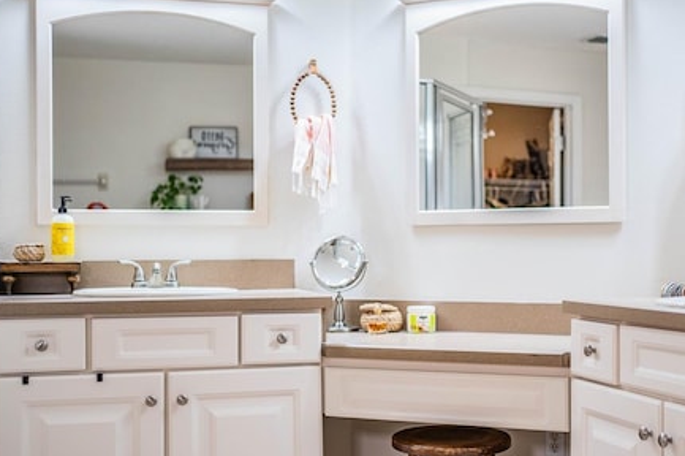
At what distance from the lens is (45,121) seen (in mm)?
3014

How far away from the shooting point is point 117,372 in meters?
2.56

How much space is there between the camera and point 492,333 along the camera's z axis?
9.44 feet

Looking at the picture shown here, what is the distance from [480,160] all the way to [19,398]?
1.56 m

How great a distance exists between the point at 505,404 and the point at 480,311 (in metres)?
0.53

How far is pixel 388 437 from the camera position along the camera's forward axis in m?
3.02

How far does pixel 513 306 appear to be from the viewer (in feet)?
9.42

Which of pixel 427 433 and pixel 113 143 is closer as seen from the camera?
pixel 427 433

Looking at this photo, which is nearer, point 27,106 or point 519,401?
point 519,401

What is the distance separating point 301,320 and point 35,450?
811 millimetres

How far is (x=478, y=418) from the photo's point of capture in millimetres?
2453

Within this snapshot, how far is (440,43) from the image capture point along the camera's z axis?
9.85 ft

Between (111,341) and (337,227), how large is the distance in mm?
886

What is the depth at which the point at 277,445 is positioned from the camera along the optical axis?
260cm

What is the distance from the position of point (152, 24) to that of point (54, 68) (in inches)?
13.8

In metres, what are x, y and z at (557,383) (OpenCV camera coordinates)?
(0.58, 0.42, 2.37)

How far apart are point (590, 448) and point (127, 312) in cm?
132

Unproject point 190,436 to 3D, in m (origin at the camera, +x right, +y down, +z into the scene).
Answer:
(-0.43, 0.59, 2.57)

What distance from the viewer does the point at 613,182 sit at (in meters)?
2.75

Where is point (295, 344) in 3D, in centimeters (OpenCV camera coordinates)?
(-14, 34, 262)

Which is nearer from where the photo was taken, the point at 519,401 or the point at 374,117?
the point at 519,401
